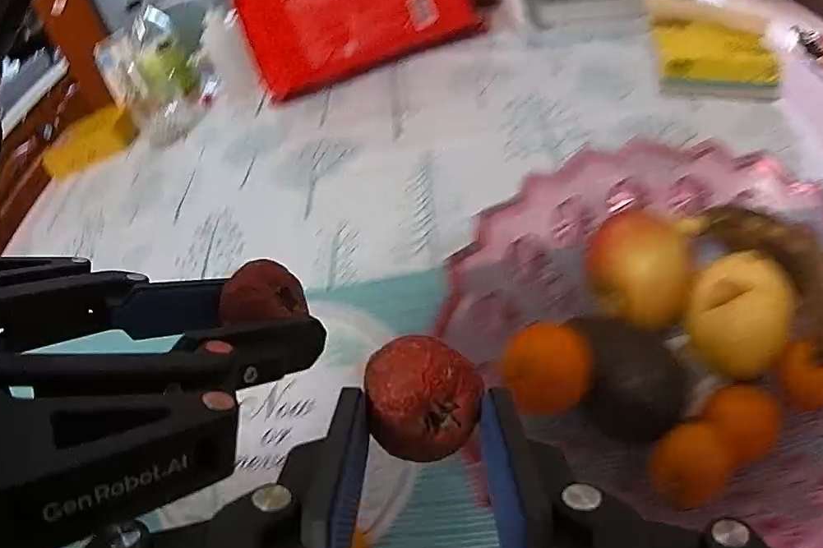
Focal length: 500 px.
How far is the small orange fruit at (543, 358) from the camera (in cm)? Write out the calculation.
Actual size ≈ 4.1 cm
Endpoints: (528, 327), (568, 407)
Size in the image = √((568 − 528)² + (407 − 327)²) = 89 px
Depth = focal length × actual size / size in the image = 500 × 4.1 / 89 = 23.0 cm
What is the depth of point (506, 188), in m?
0.398
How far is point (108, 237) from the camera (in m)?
0.503
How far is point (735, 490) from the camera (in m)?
0.193
